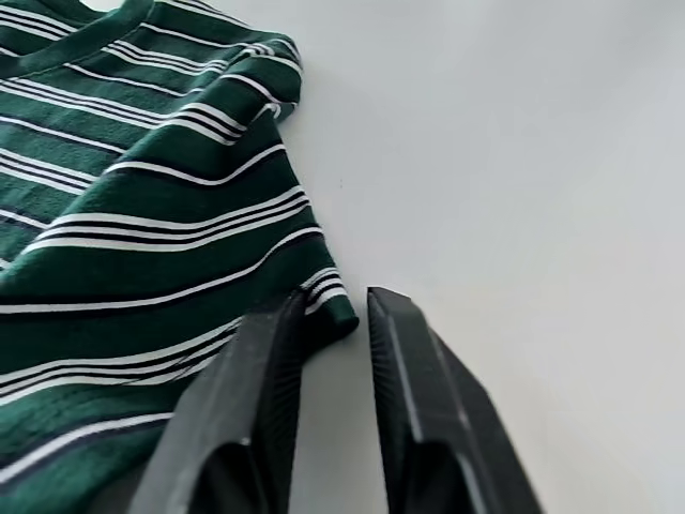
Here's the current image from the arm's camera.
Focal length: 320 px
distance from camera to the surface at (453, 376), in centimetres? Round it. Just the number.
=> 6
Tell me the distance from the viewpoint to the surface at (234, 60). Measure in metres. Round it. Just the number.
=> 0.14
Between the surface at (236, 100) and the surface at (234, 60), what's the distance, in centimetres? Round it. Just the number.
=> 3
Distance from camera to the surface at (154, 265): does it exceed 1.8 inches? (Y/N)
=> Y
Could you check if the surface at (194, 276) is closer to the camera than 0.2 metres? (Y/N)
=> Y
